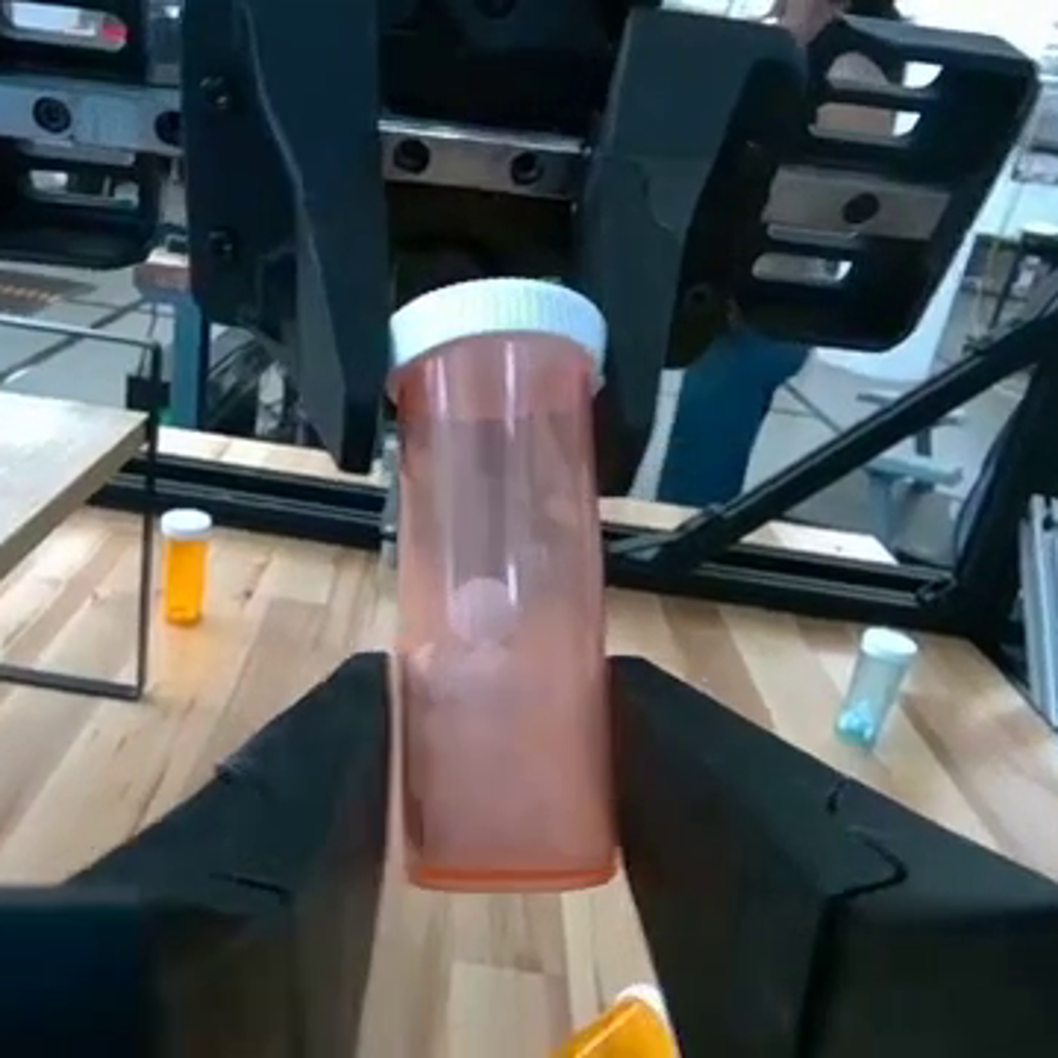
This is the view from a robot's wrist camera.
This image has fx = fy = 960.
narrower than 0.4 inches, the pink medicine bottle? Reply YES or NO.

NO

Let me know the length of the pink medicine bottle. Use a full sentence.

Taking its longest dimension, the pink medicine bottle measures about 2.7 inches.

